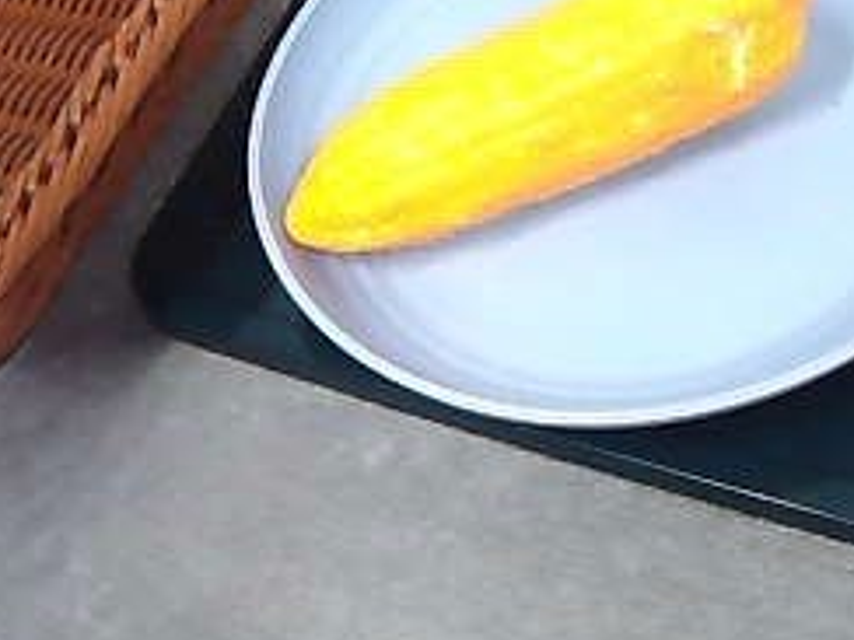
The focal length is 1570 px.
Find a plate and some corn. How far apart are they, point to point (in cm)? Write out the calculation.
Plate: pixel (729, 267), depth ≈ 39.0 cm
Corn: pixel (673, 40), depth ≈ 37.8 cm
Offset in the image plane ≈ 5.5 cm
Depth offset = 39.0 - 37.8 = 1.2 cm
Straight-line distance = √(offset in the image plane² + depth offset²) = √(5.5² + 1.2²) = 5.6 cm
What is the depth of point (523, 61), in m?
0.385
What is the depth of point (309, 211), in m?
0.402
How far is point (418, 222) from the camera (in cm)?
39.6
